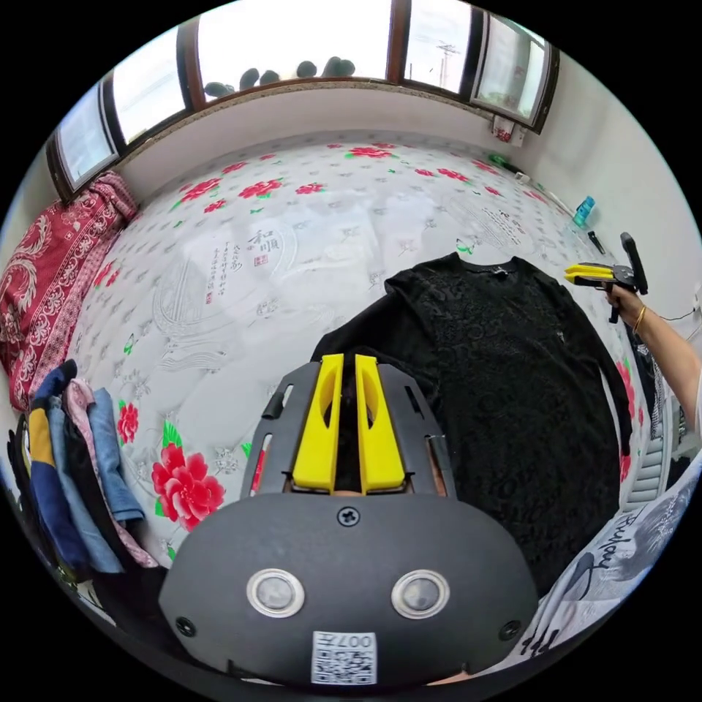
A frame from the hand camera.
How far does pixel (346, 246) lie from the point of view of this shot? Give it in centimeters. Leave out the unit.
34.6
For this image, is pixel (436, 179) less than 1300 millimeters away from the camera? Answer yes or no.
Yes.
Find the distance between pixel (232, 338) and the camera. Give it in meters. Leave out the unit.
0.272
